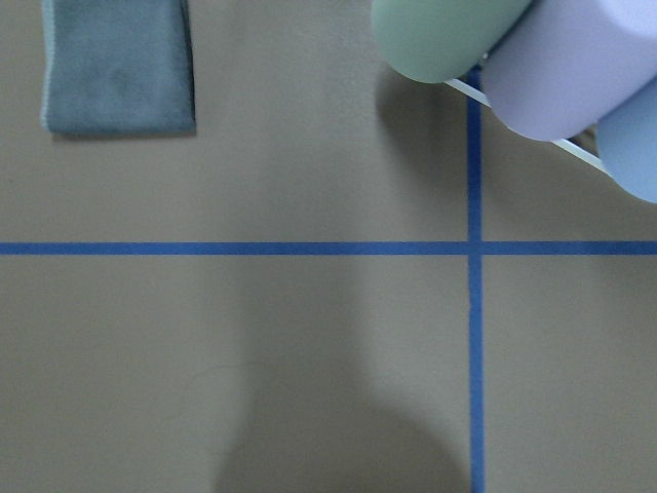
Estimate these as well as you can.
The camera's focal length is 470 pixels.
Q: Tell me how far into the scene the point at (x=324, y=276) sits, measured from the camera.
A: 14.6 in.
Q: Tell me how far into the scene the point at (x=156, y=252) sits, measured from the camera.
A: 15.2 in.
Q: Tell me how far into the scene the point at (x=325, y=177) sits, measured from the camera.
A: 14.6 in.
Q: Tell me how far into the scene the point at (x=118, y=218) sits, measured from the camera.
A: 15.4 in.
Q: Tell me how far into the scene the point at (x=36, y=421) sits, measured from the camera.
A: 15.7 in.
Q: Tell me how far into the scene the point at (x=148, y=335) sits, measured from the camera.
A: 15.3 in.
